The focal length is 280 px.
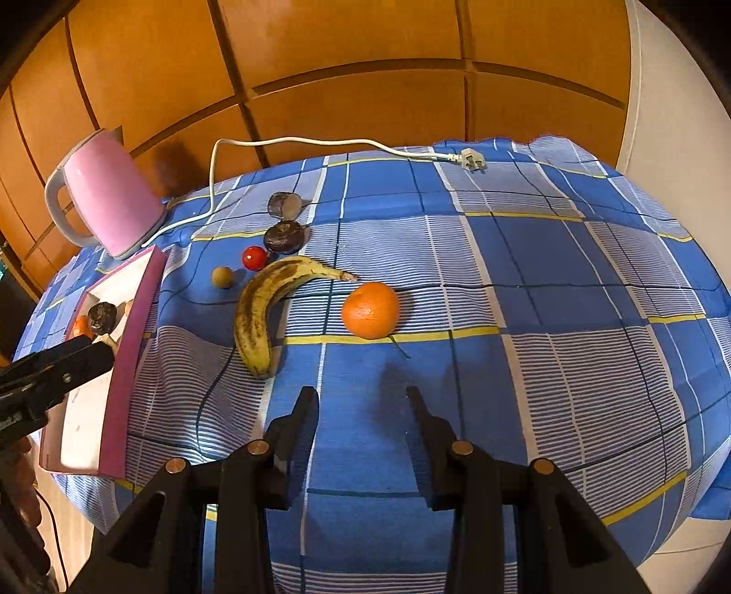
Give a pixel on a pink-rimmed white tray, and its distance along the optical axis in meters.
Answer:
[136,311], 0.235 meters

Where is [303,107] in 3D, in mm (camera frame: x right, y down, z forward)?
(-97, -365, 376)

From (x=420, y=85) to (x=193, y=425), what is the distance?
533mm

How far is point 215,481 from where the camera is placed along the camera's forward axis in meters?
0.064

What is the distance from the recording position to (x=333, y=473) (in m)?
0.149

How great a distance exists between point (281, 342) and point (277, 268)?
6.9 centimetres

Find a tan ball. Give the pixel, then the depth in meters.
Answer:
[223, 276], 0.255 meters

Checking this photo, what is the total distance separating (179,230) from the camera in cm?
35.8

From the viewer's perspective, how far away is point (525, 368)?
0.169 meters

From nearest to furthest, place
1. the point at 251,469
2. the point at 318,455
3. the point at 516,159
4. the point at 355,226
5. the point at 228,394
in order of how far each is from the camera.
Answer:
the point at 251,469 < the point at 318,455 < the point at 228,394 < the point at 355,226 < the point at 516,159

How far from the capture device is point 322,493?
0.141m

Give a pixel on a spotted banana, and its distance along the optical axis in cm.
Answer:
[253,310], 20.8 cm

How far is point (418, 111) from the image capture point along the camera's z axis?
0.376 m

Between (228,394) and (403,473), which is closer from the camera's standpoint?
(403,473)

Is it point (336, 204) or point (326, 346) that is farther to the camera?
point (336, 204)

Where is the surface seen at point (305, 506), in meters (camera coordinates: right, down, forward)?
(-0.032, 0.110, 0.137)

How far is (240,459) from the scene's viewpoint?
0.069 m

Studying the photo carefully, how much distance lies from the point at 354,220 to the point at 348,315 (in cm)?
15.5

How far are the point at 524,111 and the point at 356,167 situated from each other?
340mm

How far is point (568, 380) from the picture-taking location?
0.511ft

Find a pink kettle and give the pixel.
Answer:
(107, 192)

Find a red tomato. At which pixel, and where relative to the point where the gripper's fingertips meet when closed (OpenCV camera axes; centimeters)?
[254,257], offset (-10.7, -9.8, 13.5)
